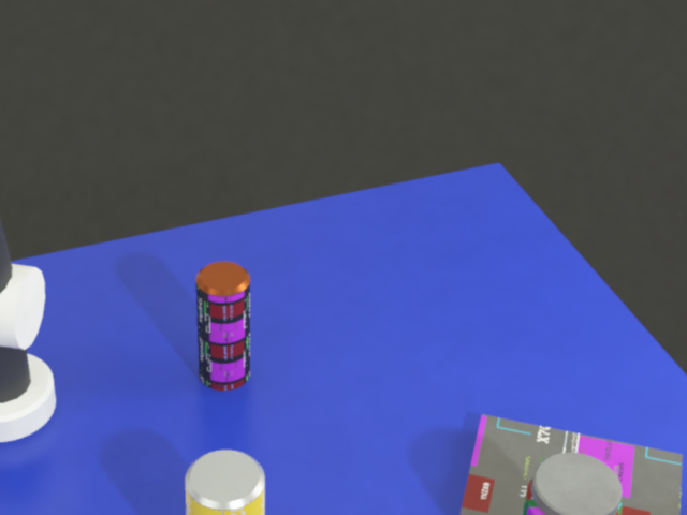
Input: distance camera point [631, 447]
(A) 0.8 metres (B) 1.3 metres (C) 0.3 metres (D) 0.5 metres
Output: (B) 1.3 metres
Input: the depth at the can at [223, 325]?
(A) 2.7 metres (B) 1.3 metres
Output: (B) 1.3 metres
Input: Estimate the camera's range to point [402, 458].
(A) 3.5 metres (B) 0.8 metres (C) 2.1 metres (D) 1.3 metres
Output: (D) 1.3 metres
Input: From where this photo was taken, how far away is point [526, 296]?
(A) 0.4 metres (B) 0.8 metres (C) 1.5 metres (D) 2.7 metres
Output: (C) 1.5 metres
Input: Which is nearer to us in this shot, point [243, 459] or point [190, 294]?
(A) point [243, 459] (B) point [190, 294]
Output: (A) point [243, 459]
